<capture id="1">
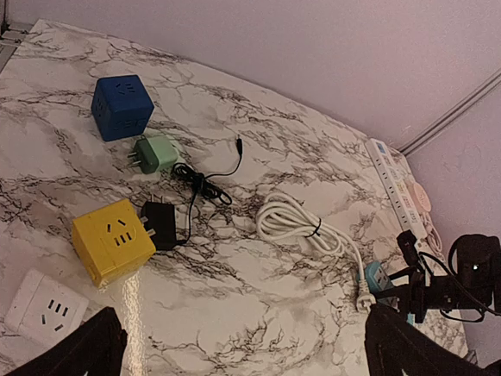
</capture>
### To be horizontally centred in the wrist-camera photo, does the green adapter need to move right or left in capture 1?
Right

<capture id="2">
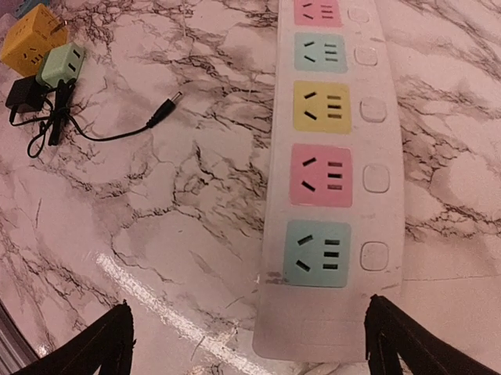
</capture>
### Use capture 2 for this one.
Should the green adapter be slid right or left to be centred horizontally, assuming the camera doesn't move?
Right

